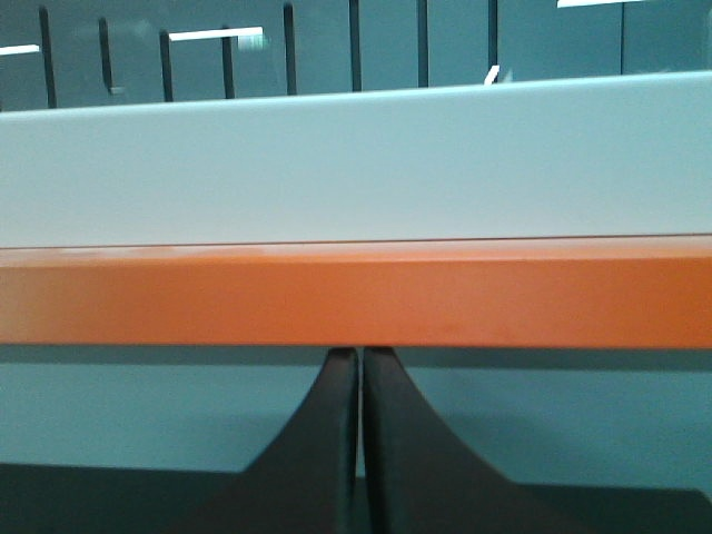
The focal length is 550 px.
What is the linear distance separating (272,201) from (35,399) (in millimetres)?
115

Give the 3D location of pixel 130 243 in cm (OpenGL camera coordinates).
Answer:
(-7.1, 0.2, -17.6)

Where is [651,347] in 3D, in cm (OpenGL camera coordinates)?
(6.7, -2.2, -12.4)

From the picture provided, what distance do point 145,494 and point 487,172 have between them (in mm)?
155

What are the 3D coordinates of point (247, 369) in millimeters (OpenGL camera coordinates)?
(-35, -40, -179)

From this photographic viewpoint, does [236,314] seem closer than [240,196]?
Yes

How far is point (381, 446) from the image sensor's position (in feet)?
0.270

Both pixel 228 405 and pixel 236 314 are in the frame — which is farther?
pixel 228 405

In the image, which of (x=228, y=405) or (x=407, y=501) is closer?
(x=407, y=501)

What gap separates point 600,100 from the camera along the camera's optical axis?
0.150 meters

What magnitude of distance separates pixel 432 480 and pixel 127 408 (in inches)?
6.04

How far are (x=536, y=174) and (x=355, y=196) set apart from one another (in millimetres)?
52

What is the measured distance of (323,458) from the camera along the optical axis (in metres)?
0.076

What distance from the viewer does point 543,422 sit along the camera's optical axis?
172mm

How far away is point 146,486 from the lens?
190 millimetres

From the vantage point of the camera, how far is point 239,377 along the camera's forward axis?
0.181 meters

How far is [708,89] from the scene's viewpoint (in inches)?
5.66

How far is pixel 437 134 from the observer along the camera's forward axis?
6.21 inches

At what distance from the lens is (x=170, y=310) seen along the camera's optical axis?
5.42 inches

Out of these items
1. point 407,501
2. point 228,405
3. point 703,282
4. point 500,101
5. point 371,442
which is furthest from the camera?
point 228,405

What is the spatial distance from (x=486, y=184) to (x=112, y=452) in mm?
159

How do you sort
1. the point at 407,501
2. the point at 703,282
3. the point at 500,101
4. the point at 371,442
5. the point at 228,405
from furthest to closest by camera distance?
the point at 228,405, the point at 500,101, the point at 703,282, the point at 371,442, the point at 407,501
